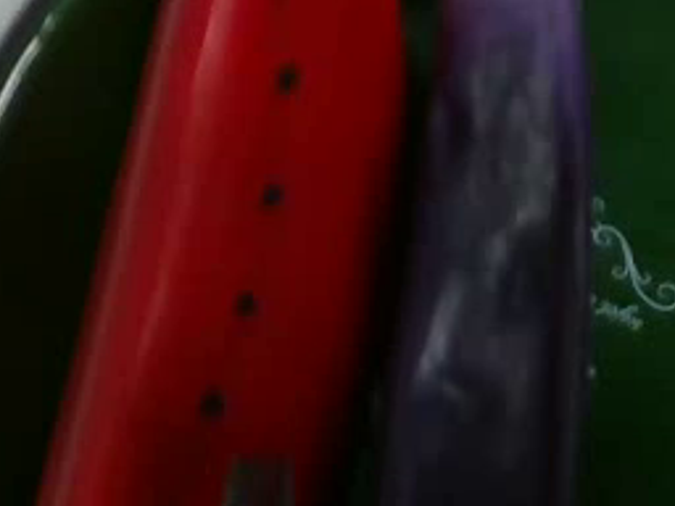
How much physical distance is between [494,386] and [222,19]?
0.238ft

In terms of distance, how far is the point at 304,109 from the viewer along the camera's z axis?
259 millimetres

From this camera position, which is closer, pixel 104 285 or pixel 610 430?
pixel 104 285

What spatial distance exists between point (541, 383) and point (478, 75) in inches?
2.06

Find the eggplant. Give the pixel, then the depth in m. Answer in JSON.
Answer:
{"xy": [491, 256], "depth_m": 0.258}

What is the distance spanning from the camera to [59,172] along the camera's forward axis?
0.991 feet

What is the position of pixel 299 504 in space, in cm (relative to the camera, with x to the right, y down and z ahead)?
(-0.7, 4.5, 28.3)

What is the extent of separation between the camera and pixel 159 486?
0.807 feet

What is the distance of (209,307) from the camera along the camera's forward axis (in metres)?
0.249

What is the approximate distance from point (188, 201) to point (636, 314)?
0.101 metres

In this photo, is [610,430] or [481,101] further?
[610,430]

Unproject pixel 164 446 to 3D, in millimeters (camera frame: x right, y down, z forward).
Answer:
(-27, 30, 246)

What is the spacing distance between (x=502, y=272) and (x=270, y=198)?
0.130 ft

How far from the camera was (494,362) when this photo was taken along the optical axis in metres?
0.257

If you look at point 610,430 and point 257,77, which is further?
point 610,430

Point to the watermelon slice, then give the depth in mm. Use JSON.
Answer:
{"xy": [235, 241], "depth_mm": 251}

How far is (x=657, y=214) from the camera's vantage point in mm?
301

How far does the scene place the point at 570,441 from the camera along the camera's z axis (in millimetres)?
260

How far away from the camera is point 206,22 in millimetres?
241
